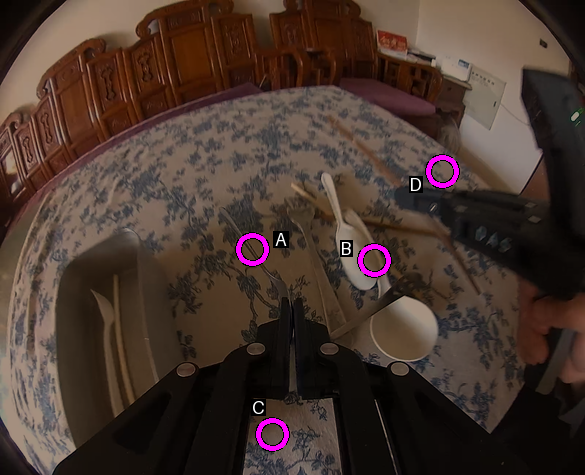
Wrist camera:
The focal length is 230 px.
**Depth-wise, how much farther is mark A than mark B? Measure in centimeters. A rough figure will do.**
4

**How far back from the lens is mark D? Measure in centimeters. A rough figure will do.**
30

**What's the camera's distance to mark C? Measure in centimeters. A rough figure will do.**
12

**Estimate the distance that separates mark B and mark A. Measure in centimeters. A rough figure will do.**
12

